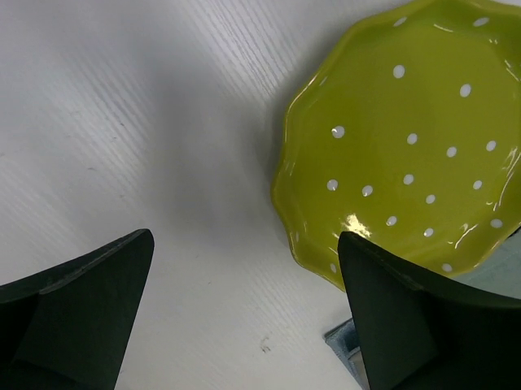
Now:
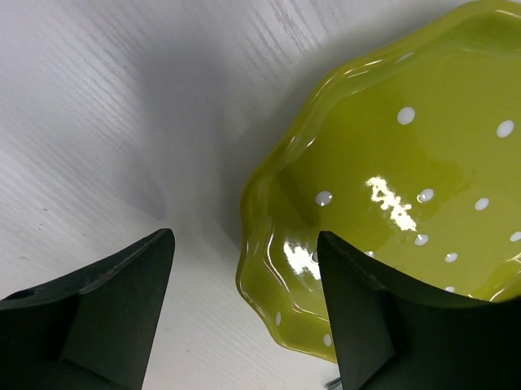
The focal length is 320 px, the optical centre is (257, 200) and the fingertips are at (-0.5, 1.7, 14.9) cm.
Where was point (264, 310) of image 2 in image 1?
[288, 223]
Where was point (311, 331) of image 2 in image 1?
[322, 257]
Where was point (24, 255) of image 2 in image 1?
[93, 166]
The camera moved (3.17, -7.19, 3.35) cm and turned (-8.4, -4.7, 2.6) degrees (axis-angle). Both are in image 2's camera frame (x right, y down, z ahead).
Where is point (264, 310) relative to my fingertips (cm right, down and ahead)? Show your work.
Match in image 1: (288, 223)
Lens distortion: small
Without the rotation = (288, 223) rotated by (8.4, 4.7, -2.6) degrees = (315, 174)
Disparity in y = 174 - 310 = -136 px
Pixels from centre = 174 - 200 = -26 px
Depth = (focal length * move down - pixels from centre * move ahead) / disparity = (320 * (-7.19) - (-26) * 3.35) / (-136) = (-2300.8 - (-87.1)) / (-136) = -2213.7 / (-136) = 16.3 cm
Right of the camera = (x - centre x) * depth / focal length = (264 - 257) * 16.3 / 320 = 0.4 cm
Down from the camera = (y - centre y) * depth / focal length = (310 - 200) * 16.3 / 320 = 5.6 cm
Offset = (right, down, depth) - fingertips = (0.4, 5.6, 16.3) - (-0.5, 1.7, 14.9) = (0.9, 3.9, 1.4) cm
If I closed now, would that point be between the fingertips? no
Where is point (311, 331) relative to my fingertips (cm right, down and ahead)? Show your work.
Match in image 1: (322, 257)
Lens distortion: small
Without the rotation = (322, 257) rotated by (8.4, 4.7, -2.6) degrees = (350, 207)
Disparity in y = 207 - 331 = -124 px
Pixels from centre = 207 - 200 = 7 px
Depth = (focal length * move down - pixels from centre * move ahead) / disparity = (320 * (-7.19) - 7 * 3.35) / (-124) = (-2300.8 - 23.45) / (-124) = -2324.25 / (-124) = 18.7 cm
Right of the camera = (x - centre x) * depth / focal length = (311 - 257) * 18.7 / 320 = 3.2 cm
Down from the camera = (y - centre y) * depth / focal length = (331 - 200) * 18.7 / 320 = 7.7 cm
Offset = (right, down, depth) - fingertips = (3.2, 7.7, 18.7) - (-0.5, 1.7, 14.9) = (3.7, 6.0, 3.8) cm
If I closed now, would that point be between the fingertips? no
